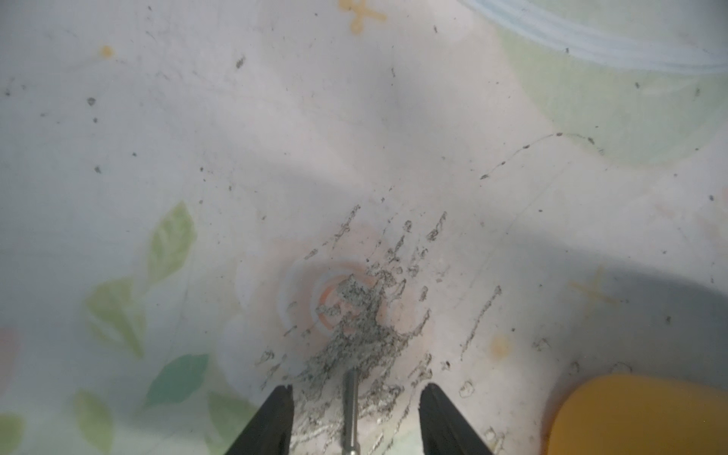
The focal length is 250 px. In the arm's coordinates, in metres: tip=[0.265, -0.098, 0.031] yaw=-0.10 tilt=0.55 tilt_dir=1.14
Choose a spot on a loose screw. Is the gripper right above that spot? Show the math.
Loose screw: pixel (349, 409)
Where the gripper would land: (346, 363)
Offset right in the image ≈ 0.002 m
Offset up in the image ≈ -0.019 m
Image right, in the arm's axes = (cos(yaw), sin(yaw)) = (cos(-0.10), sin(-0.10)) = (0.995, -0.100)
Image up, in the arm's axes = (-sin(yaw), cos(yaw)) = (0.100, 0.995)
Move = offset right × image right + offset up × image up = 0.002 × (0.995, -0.100) + (-0.019) × (0.100, 0.995) = (0.000, -0.019) m
Target = tip + move = (0.265, -0.098) + (0.000, -0.019) = (0.265, -0.117) m
Length of the move = √(0.000² + (-0.019)²) = 0.019 m
Lined up (within 0.02 m)? 0.019 < 0.02, so yes
